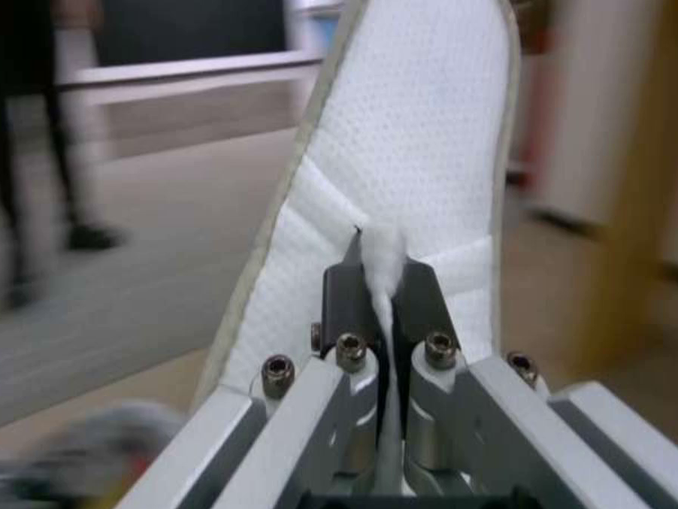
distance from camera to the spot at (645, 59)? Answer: roughly 64.0 centimetres
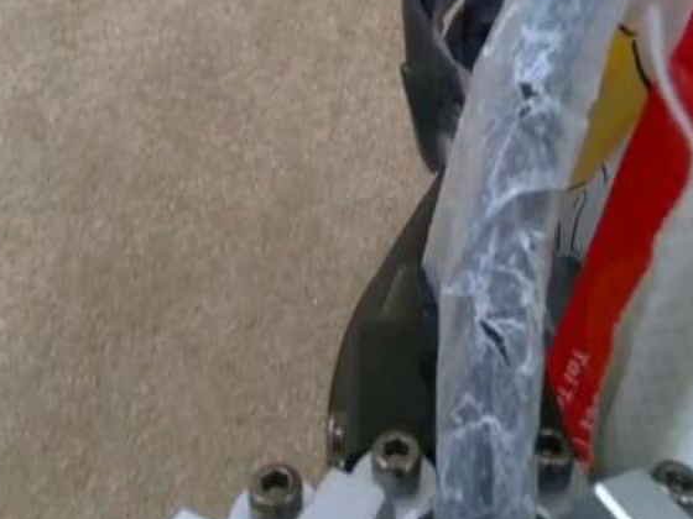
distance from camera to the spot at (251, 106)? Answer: roughly 45.9 centimetres
